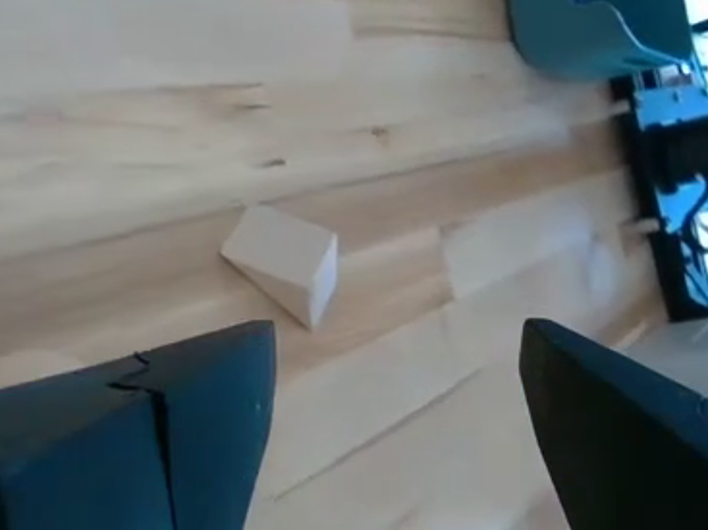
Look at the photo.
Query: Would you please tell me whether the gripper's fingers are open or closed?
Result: Open
Query: How far is the spot at (350, 160) from where the picture was taken? Tell me briefly.
Result: Roughly 12.3 inches.
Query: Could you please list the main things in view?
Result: Pale wedge block, teal container, dark gripper fingers, wooden surface, dark equipment with cables
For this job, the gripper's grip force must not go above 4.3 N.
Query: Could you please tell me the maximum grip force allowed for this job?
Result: 4.3 N
Query: Could you estimate how much farther the spot at (498, 236) is from the camera than the spot at (600, 440)? Tell me briefly.
Result: 12.5 inches, approximately.
Query: i need the depth for the pale wood wedge near (284, 261)
Tell me briefly.
Result: Somewhere near 10.1 inches.
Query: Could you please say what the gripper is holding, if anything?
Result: Nothing
